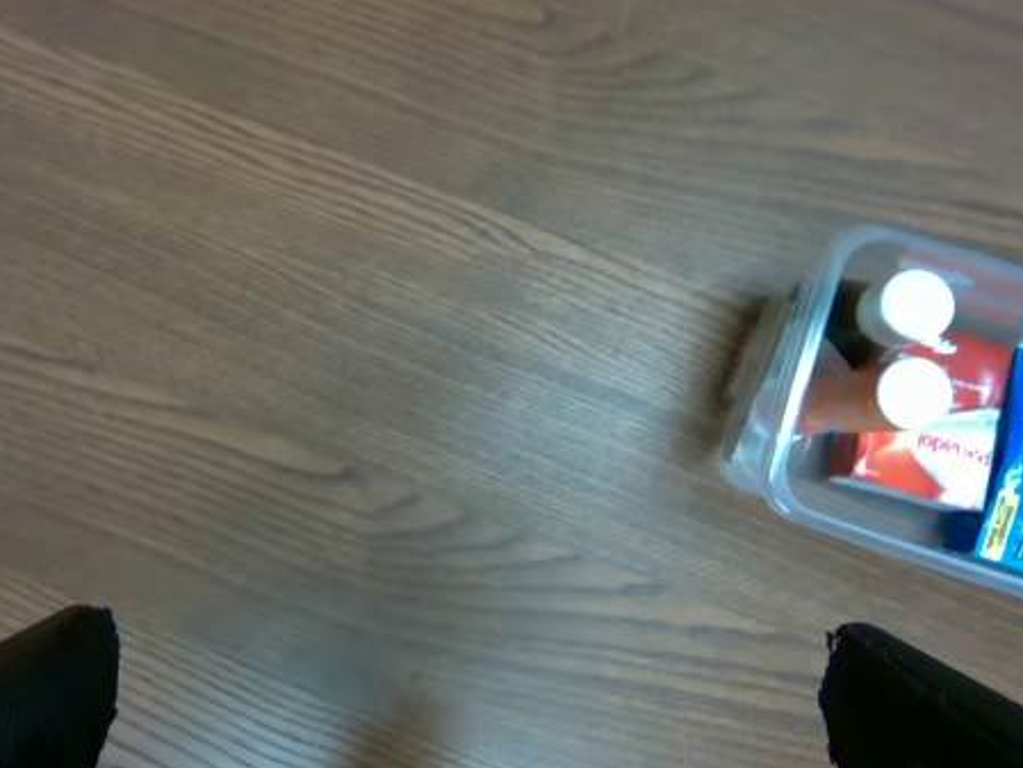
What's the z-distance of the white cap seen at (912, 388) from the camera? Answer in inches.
11.6 in.
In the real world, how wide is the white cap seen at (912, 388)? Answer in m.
0.030 m.
